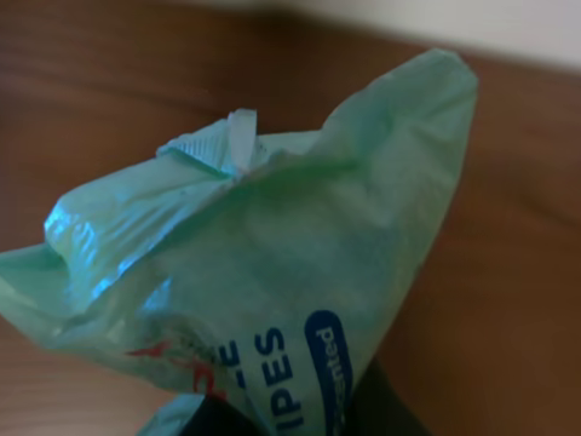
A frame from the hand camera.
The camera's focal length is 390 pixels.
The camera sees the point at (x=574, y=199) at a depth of 0.268m.
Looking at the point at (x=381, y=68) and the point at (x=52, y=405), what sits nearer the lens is the point at (x=52, y=405).
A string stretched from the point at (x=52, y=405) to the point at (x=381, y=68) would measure 0.239m.
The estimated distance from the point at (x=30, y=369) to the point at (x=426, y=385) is 0.196m.
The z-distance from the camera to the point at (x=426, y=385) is 0.219m.
